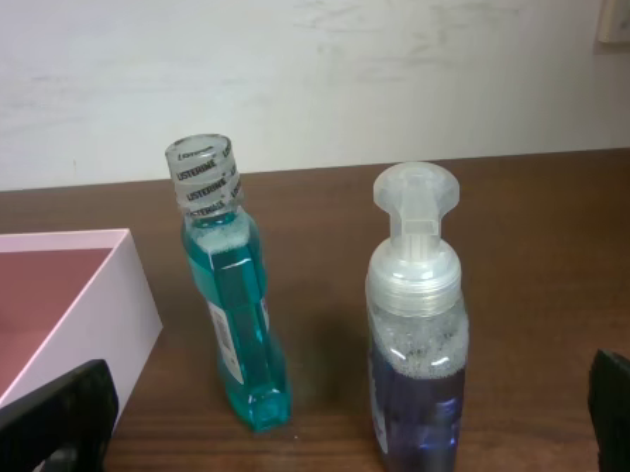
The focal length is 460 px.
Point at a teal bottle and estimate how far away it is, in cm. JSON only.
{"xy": [226, 303], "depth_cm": 22.5}
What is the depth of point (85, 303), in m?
0.260
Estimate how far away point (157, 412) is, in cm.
29.4
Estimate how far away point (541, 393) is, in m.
0.288
